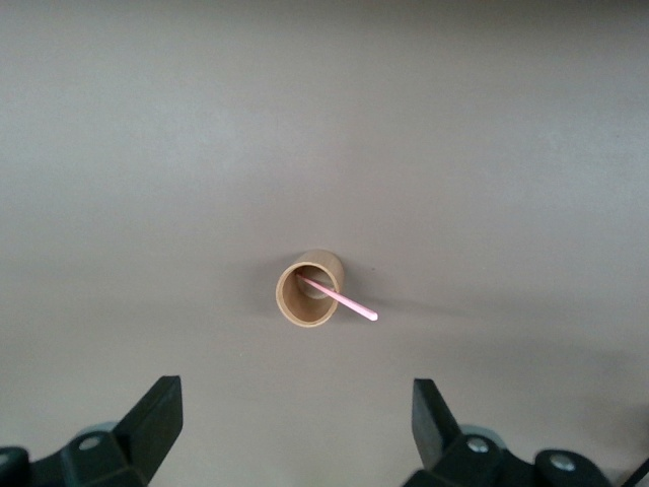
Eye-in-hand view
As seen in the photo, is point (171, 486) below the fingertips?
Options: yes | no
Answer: yes
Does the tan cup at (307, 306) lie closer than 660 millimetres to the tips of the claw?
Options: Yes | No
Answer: Yes
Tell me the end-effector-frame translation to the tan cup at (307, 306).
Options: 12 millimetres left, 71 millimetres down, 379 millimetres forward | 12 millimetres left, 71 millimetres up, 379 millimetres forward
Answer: 12 millimetres left, 71 millimetres down, 379 millimetres forward
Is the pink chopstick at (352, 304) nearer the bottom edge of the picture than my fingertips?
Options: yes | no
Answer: no
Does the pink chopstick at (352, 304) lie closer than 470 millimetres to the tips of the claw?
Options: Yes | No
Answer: Yes
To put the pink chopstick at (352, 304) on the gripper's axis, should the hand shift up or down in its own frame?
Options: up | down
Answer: down
